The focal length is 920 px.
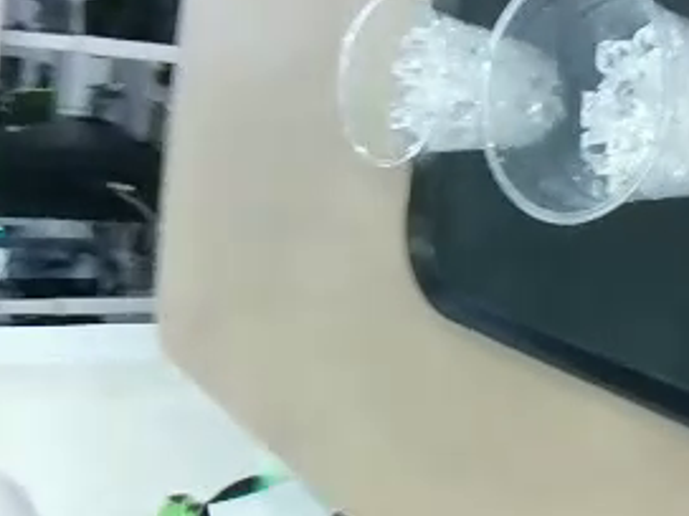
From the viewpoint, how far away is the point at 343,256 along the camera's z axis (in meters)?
0.690

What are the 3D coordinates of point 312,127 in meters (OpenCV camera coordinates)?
(-0.026, -0.104, 0.723)

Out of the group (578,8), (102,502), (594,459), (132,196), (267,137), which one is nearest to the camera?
(578,8)

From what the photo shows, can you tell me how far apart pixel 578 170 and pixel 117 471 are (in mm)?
1801

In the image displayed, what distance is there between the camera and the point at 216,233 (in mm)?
869

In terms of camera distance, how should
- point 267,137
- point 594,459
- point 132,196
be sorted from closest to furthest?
point 594,459 < point 267,137 < point 132,196

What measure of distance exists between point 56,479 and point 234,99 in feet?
4.371

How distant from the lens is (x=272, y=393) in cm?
78.2

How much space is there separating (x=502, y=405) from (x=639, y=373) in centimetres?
11.2

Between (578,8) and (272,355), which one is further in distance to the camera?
(272,355)

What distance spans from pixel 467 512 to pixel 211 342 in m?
0.374

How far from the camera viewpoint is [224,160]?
2.802 feet

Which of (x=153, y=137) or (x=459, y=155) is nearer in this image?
(x=459, y=155)

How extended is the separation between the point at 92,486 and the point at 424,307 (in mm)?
1541

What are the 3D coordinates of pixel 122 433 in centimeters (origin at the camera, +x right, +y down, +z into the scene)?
(-49.0, 38.9, 194.8)

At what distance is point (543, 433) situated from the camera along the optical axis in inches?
20.53

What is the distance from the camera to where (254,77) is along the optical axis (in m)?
0.802

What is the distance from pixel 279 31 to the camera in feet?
2.515

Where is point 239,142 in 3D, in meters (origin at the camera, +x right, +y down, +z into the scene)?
(-0.097, -0.105, 0.828)

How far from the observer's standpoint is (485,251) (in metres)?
0.560

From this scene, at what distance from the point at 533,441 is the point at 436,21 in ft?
0.826

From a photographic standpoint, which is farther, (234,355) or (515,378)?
(234,355)

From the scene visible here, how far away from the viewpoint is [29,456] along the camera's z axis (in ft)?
6.016
